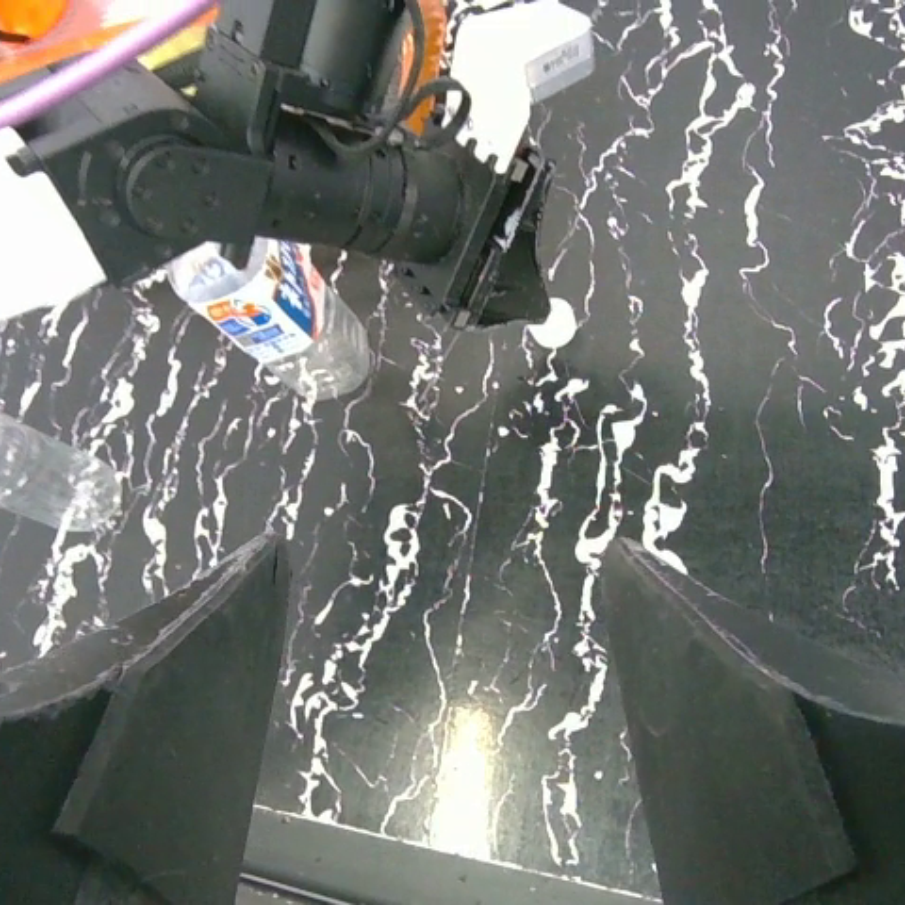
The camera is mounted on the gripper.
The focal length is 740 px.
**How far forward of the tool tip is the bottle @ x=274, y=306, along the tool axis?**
Approximately 28.5 centimetres

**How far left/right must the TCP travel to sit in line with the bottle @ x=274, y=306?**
Left: 10.3 centimetres

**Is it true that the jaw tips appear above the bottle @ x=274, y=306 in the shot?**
No

